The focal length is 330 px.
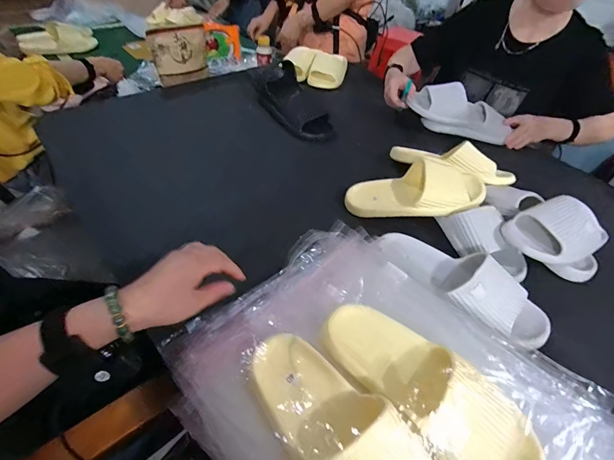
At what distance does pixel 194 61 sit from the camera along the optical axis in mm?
1021

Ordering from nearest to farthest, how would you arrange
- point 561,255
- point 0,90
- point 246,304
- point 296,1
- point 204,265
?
point 204,265
point 246,304
point 561,255
point 0,90
point 296,1

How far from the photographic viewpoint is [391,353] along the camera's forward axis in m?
0.397

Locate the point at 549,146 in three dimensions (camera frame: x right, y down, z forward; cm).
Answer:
(65.4, -22.4, 90.1)

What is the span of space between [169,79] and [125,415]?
90.6cm

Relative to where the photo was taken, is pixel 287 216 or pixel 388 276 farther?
pixel 287 216

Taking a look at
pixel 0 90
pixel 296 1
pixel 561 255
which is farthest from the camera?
pixel 296 1

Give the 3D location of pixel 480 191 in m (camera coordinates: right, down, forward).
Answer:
(0.329, -0.072, 0.629)

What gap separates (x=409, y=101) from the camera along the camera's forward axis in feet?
2.855

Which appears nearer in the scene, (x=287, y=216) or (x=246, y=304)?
(x=246, y=304)

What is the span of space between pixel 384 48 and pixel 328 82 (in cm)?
57.7

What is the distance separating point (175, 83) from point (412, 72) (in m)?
0.738

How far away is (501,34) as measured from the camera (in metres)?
0.941

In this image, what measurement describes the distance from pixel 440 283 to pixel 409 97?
0.552 meters

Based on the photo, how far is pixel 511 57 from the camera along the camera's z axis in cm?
95.2

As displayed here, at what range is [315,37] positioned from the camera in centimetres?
131.9

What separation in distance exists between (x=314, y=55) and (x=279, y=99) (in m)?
0.290

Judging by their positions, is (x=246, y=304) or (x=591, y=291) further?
(x=591, y=291)

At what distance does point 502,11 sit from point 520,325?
89.0 cm

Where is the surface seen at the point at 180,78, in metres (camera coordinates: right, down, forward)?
(-0.389, -0.462, 1.019)

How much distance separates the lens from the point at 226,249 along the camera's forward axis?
2.904 ft

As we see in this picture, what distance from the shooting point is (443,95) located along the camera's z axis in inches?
33.73

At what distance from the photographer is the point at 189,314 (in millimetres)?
360
